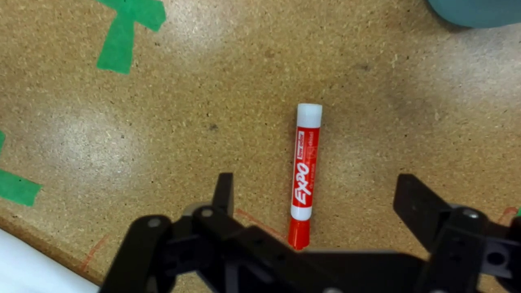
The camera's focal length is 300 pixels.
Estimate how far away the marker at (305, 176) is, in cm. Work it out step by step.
Real span ~ 1.6 cm
Edge pixels: (294, 176), (314, 177)
Span in the image = sqrt((314 - 294)**2 + (177 - 176)**2) = 20 px
Distance = focal length * real span / span in the image = 300 * 1.6 / 20 = 24.0 cm
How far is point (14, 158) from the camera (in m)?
0.231
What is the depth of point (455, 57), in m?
0.237
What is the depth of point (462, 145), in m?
0.256
